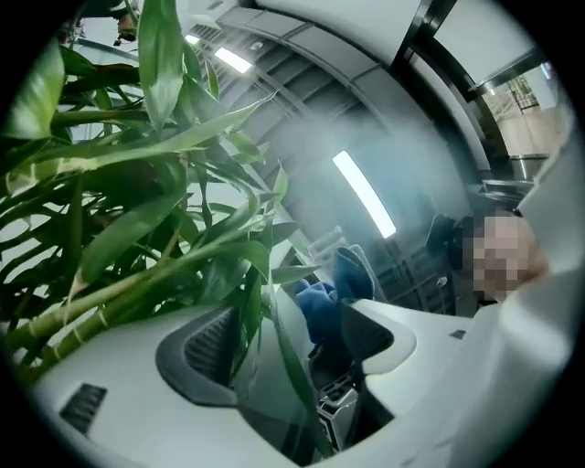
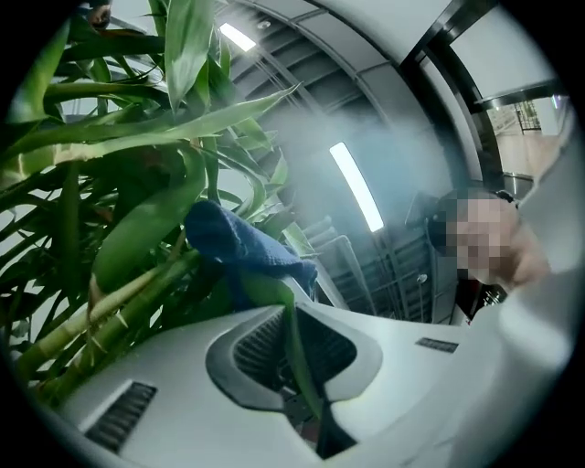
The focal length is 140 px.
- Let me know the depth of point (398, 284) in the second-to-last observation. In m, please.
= 1.98
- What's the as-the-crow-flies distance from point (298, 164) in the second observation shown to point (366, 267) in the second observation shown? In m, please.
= 2.05
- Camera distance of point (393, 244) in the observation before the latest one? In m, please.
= 1.85
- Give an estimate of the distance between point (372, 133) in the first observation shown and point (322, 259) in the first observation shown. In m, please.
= 1.89
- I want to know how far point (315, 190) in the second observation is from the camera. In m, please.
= 1.96
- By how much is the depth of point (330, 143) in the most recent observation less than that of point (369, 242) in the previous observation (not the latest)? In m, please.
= 0.27
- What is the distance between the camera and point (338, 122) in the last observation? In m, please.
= 1.55
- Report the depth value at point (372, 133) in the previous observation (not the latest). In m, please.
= 1.51
